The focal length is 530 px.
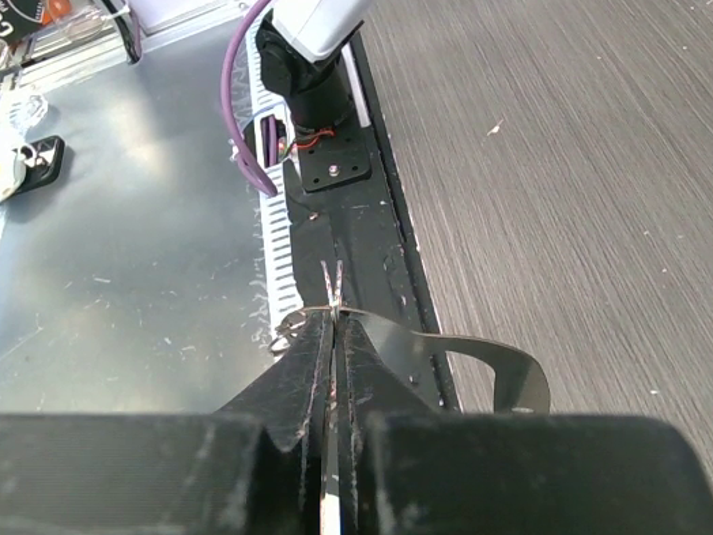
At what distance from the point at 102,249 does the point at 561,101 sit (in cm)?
49.2

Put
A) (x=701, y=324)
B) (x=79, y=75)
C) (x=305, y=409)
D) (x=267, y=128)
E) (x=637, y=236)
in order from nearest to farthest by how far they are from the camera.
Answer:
(x=305, y=409), (x=701, y=324), (x=637, y=236), (x=267, y=128), (x=79, y=75)

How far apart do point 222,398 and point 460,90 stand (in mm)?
378

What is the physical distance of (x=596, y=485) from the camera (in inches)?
1.27

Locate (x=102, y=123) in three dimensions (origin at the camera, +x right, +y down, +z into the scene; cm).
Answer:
(-33.4, -19.0, 68.8)

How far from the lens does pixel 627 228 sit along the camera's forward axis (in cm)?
42.2

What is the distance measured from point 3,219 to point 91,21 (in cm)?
40.1

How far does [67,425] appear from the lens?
3.4 cm

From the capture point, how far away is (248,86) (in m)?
0.641

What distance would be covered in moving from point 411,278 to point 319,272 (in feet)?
0.276

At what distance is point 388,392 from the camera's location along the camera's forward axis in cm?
9.0

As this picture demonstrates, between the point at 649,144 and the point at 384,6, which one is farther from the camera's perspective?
the point at 384,6

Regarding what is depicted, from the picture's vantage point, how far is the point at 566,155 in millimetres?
471

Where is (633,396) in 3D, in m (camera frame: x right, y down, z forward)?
(0.187, 0.087, 0.362)

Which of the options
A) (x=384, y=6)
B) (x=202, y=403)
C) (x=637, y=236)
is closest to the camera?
(x=637, y=236)

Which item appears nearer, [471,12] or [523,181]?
[523,181]

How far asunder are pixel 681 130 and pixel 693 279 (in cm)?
14.3

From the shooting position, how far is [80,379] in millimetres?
490

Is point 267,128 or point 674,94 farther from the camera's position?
point 267,128

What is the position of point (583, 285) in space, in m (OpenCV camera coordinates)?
(0.173, 0.013, 0.410)

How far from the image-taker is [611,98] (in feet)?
1.600

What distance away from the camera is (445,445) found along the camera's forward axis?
1.32 inches

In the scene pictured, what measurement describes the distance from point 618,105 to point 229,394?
0.428 meters
